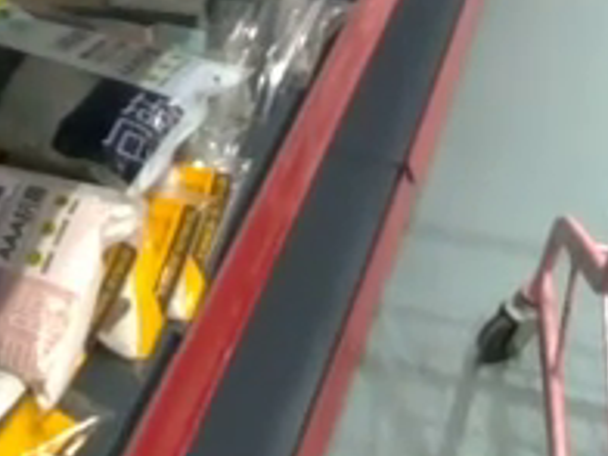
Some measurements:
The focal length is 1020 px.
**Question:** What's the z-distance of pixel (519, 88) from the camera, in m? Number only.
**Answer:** 1.665

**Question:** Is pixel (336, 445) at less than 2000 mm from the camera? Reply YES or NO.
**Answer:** YES

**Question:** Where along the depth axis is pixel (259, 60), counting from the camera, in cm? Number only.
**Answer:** 77.3

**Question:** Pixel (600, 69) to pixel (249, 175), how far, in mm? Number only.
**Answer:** 1139

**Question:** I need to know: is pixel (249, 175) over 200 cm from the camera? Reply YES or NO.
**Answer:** NO

